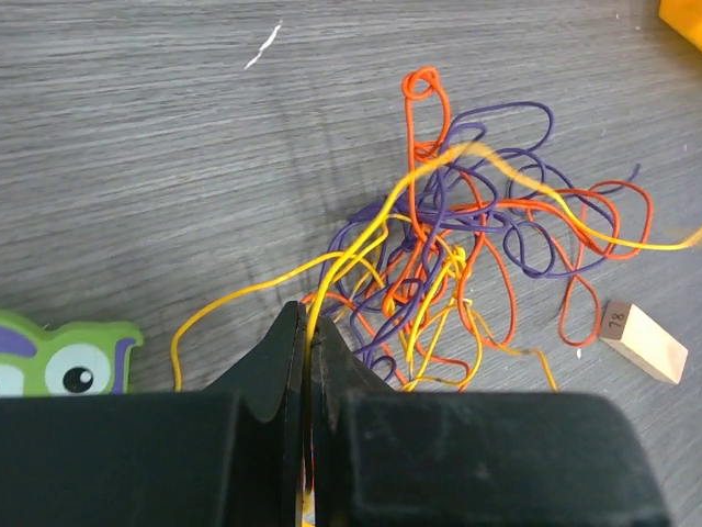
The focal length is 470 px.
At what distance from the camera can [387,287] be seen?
20.4 centimetres

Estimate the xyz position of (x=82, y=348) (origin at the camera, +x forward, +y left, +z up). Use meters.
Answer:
(0.133, 0.079, -0.025)

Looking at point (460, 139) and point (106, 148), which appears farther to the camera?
point (460, 139)

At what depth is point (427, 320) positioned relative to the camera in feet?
0.720

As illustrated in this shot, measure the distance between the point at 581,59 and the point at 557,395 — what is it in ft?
0.978

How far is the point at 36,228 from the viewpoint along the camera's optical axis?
0.141 m

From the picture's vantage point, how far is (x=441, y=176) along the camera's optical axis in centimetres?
21.6

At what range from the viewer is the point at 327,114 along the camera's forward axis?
7.65 inches

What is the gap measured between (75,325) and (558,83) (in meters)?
0.266

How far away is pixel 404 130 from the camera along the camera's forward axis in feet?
0.706

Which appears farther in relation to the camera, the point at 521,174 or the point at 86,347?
the point at 521,174

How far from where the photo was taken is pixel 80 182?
0.484ft

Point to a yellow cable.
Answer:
(348, 253)

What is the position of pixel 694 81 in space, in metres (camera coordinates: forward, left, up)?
(0.346, -0.240, 0.127)

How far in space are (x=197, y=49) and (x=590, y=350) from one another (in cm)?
26.8

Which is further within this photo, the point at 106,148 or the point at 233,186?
the point at 233,186

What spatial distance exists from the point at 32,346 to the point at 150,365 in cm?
4.1

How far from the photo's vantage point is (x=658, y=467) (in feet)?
1.105
